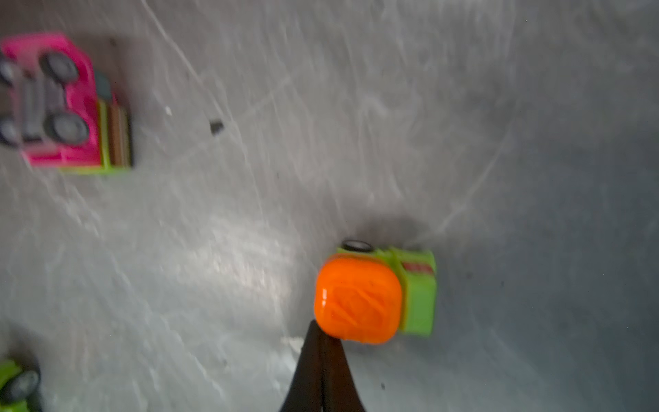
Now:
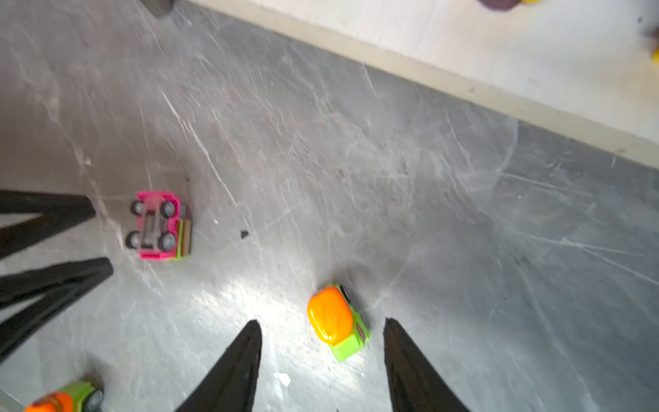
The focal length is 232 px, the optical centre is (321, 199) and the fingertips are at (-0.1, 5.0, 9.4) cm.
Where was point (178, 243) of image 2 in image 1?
[101, 142]
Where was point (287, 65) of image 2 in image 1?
out of view
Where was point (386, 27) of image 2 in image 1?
out of view
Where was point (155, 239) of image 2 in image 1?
[41, 122]
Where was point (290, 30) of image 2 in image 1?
out of view
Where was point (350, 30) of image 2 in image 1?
out of view
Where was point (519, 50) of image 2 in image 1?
out of view
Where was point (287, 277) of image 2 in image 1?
[292, 192]
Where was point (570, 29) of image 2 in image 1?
out of view
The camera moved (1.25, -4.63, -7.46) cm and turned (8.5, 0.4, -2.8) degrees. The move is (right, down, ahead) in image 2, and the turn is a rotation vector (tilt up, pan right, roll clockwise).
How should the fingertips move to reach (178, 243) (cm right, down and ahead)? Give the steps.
Match in image 1: (101, 142)
Lens distortion: small
With the camera's turn undone = (101, 142) rotated by (-8.5, -0.4, 2.8) degrees = (106, 167)
Shift in y = 167 - 243 = -76 px
Pixels from centre = 167 - 199 = -32 px
Depth = (focal length * move down - pixels from centre * move ahead) / shift = (232 * (-4.63) - (-32) * (-7.46)) / (-76) = (-1074.16 - 238.72) / (-76) = -1312.88 / (-76) = 17.3 cm
Right of the camera ~ -10.7 cm
Down from the camera ~ 3.1 cm
Offset = (right, down, depth) - fingertips = (-10.7, 3.1, 17.3) - (-0.1, 5.0, 9.4) = (-10.6, -1.9, 7.9) cm
Between the fingers? no
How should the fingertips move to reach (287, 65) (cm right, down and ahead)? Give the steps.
Match in image 1: out of view, so can't triangulate
Depth by eye ~ 20.4 cm
Right of the camera ~ -3.0 cm
Down from the camera ~ -11.0 cm
Offset = (right, down, depth) - fingertips = (-3.0, -11.0, 20.4) - (-0.1, 5.0, 9.4) = (-2.9, -16.0, 11.0) cm
Between the fingers? no
